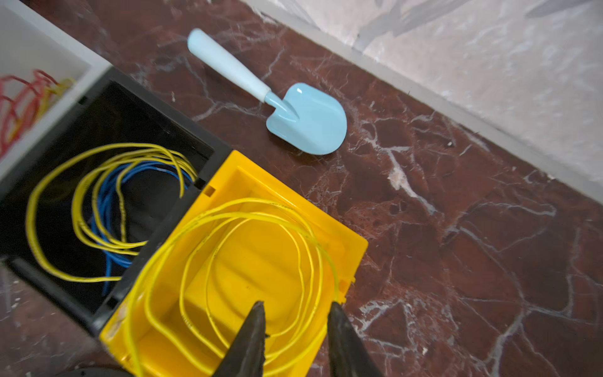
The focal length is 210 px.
How far to go forward till I'm level with the light blue shovel @ (306, 120)?
19.1 cm
My hand camera: how far up or down to the light blue shovel @ (306, 120) from my aim?
up by 4.4 cm
The light blue shovel @ (306, 120) is to the right of the end effector, true?
yep
